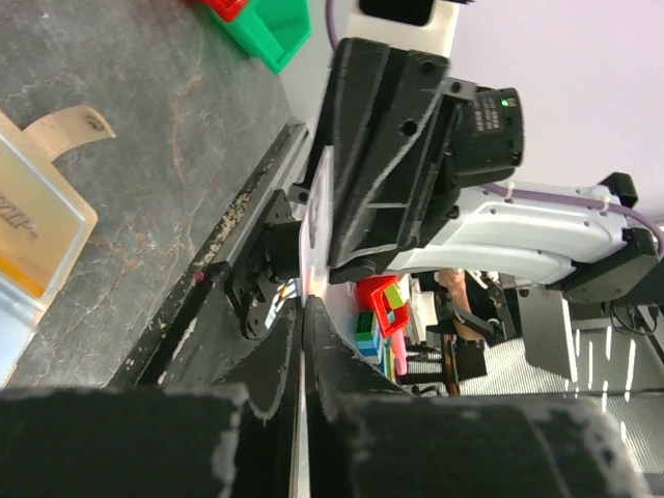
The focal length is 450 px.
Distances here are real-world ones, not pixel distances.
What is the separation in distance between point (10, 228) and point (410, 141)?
0.197 m

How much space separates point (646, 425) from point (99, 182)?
4.872 meters

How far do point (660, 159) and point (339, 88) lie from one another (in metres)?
0.659

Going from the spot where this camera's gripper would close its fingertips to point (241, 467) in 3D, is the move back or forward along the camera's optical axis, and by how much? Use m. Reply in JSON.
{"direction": "back", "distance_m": 0.113}

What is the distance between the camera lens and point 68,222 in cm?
24.3

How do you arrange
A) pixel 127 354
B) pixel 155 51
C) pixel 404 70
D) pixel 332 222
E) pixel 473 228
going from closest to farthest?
pixel 332 222
pixel 404 70
pixel 127 354
pixel 155 51
pixel 473 228

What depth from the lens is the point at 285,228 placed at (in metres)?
0.483

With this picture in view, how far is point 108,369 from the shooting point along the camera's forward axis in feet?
0.871

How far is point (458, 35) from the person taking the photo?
61.2 cm

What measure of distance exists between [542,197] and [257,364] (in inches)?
15.22

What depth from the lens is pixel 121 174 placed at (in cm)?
30.2

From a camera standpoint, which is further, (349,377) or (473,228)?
(473,228)

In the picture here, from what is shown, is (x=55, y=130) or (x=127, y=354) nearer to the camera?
(x=55, y=130)

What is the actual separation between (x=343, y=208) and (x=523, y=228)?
0.278m

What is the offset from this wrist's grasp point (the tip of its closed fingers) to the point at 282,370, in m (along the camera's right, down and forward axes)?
(0.000, 0.004, -0.065)

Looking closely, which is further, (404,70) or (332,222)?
(404,70)

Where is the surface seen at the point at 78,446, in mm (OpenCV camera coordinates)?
(-17, 14, 30)

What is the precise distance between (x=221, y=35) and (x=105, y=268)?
32.2 centimetres

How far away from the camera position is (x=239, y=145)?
1.594 ft

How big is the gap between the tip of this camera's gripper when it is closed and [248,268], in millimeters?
304

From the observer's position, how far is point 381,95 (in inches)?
8.90

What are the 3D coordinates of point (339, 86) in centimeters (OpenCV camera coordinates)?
(0.4, -8.3, 23.0)

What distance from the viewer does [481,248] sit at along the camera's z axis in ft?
1.437

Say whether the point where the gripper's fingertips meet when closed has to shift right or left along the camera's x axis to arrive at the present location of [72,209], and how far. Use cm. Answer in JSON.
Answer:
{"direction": "left", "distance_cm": 13.9}

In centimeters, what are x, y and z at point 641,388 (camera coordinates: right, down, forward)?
(276.3, 124.8, 411.8)

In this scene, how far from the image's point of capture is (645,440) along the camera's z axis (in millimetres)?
3882

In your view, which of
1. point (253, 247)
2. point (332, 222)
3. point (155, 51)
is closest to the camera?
point (332, 222)
